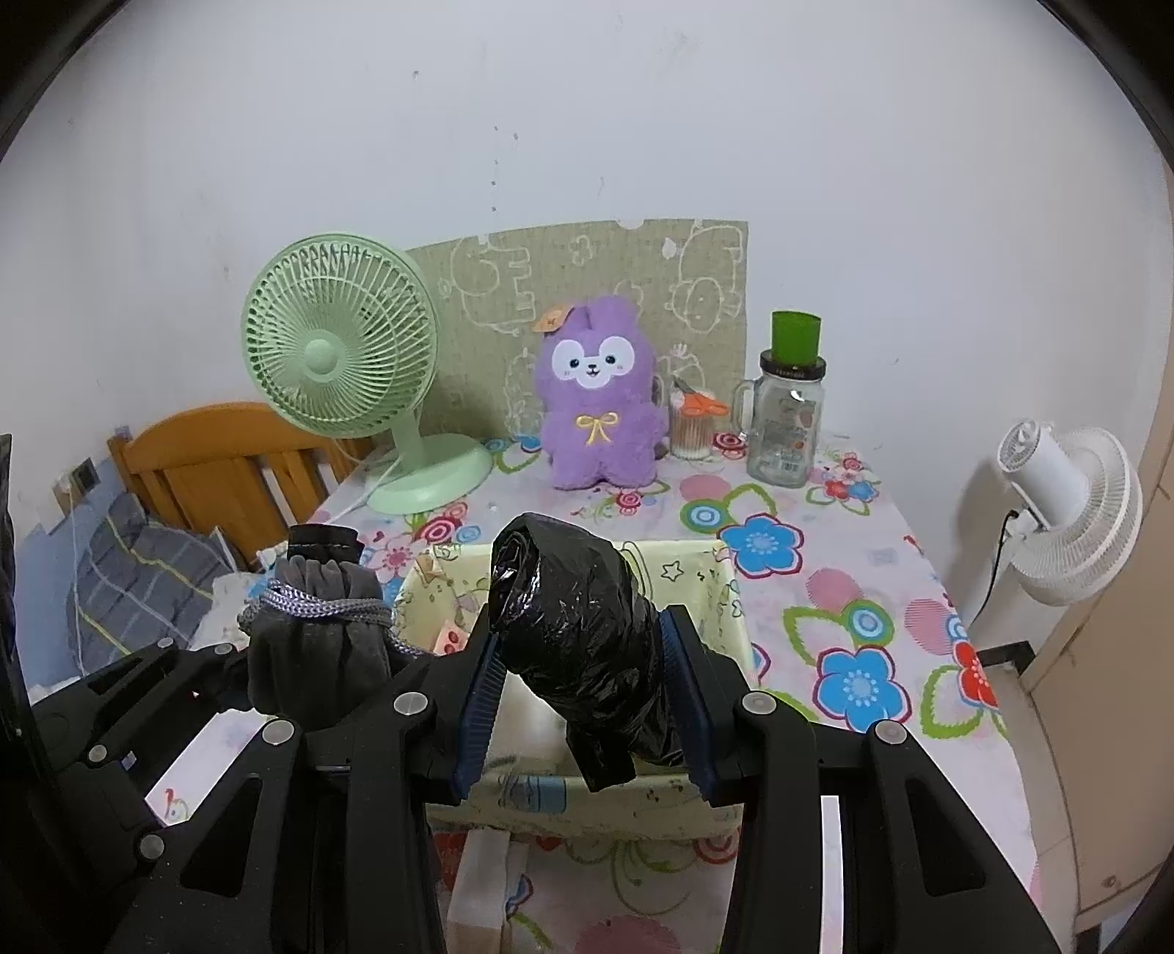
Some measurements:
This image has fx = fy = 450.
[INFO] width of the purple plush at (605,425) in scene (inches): 4.7
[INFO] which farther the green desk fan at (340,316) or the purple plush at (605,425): purple plush
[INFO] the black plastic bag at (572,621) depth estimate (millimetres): 90
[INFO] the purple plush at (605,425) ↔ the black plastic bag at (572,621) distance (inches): 15.5
